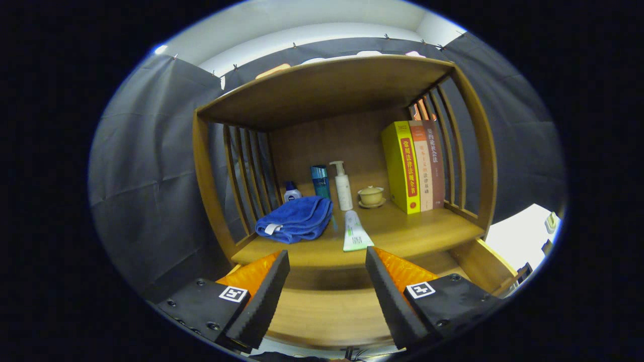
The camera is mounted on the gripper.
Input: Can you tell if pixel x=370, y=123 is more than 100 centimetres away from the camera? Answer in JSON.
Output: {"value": false}
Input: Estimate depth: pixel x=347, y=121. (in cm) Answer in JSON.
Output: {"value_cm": 53.2}
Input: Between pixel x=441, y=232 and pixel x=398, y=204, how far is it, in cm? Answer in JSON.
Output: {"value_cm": 20.8}
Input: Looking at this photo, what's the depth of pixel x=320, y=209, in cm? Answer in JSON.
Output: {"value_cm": 40.8}
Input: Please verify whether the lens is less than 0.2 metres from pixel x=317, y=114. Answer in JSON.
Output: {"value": false}
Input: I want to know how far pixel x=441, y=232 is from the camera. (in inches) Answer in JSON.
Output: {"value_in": 10.4}
